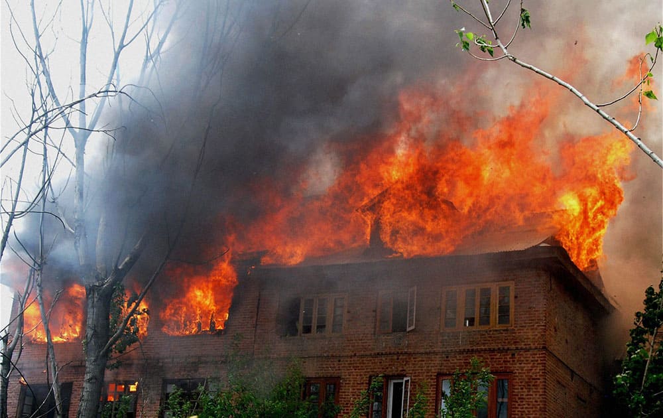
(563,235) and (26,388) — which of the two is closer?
(563,235)

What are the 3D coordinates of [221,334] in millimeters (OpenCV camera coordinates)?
(-2891, 3310, 21234)

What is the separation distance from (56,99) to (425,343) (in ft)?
34.6

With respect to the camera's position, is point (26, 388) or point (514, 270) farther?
point (26, 388)

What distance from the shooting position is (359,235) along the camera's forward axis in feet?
68.7

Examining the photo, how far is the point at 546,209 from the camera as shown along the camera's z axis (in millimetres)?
19766

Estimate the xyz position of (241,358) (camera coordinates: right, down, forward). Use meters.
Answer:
(-2.09, 3.45, 18.59)

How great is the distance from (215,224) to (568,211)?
29.3 feet

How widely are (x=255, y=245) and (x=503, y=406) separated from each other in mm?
7628

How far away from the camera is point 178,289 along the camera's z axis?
2120cm

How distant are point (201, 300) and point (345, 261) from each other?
411 centimetres

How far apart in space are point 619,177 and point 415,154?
5.17 m

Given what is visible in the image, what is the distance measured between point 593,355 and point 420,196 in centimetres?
607

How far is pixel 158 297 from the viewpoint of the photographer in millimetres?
21719

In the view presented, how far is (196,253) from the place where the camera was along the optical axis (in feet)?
69.1

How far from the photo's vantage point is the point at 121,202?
17.6 meters

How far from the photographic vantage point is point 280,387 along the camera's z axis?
16.6 metres

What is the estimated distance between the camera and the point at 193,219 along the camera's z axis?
20688 millimetres

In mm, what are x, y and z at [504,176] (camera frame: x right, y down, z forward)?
(4289, -799, 20016)

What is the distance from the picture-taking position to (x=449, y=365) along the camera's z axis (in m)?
18.3

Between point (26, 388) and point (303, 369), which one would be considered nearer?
point (303, 369)
